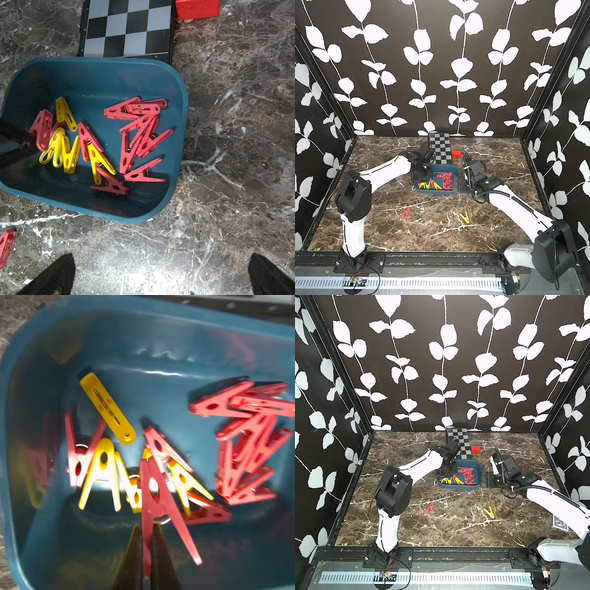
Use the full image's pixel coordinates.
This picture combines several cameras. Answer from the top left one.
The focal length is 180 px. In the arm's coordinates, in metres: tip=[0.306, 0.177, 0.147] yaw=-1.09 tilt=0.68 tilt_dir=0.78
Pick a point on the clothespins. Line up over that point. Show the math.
Clothespins: at (143, 130)
Spot straight below the gripper: (185, 223)
Gap right in the image ≈ -0.054 m
Gap up in the image ≈ 0.115 m
Image right, in the arm's axes = (cos(yaw), sin(yaw)) = (cos(-1.09), sin(-1.09)) = (0.462, -0.887)
Image up, in the arm's axes = (-sin(yaw), cos(yaw)) = (0.887, 0.462)
Move = gap right × image right + gap up × image up = -0.054 × (0.462, -0.887) + 0.115 × (0.887, 0.462) = (0.077, 0.101) m
Goal = tip + move = (0.306, 0.177) + (0.077, 0.101) = (0.383, 0.278) m
Distance to move = √(0.077² + 0.101²) = 0.127 m
Lined up already (within 0.02 m)? 0.127 ≥ 0.02, so no
